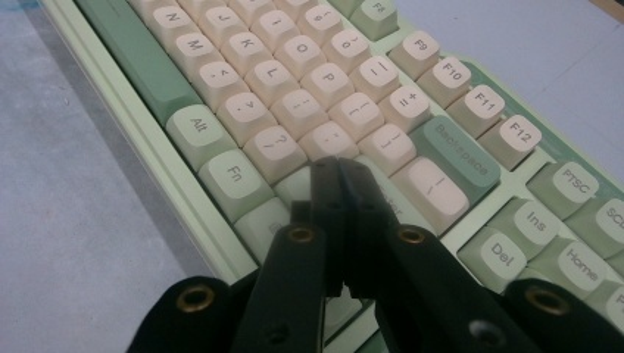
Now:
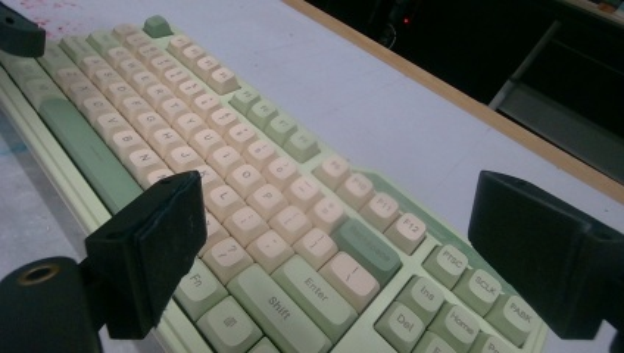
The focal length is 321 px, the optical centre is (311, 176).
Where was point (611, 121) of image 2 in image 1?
out of view
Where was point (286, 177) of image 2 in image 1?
[354, 55]
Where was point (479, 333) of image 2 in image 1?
[604, 280]
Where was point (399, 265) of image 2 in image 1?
[497, 182]
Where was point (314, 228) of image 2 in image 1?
[387, 124]
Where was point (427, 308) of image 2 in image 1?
[534, 240]
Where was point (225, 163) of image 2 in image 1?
[275, 33]
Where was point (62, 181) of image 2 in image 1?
[75, 42]
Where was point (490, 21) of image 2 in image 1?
out of view
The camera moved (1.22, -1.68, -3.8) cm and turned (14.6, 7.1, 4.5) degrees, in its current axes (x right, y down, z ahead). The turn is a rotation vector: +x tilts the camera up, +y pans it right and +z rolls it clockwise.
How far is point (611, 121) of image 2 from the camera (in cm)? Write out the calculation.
Match in image 1: out of view, so can't triangulate
Depth: about 124.0 cm
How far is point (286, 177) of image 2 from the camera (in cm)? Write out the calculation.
Match in image 1: (354, 55)
Lens distortion: small
Corrected for the turn = (354, 55) rotated by (-14.6, -7.1, -4.5) degrees = (307, 141)
Shift in y = 141 - 177 = -36 px
Pixels from centre = 141 - 176 = -35 px
Depth = (focal length * move down - pixels from centre * move ahead) / shift = (321 * (-1.68) - (-35) * (-3.8)) / (-36) = (-539.28 - 133) / (-36) = -672.28 / (-36) = 18.7 cm
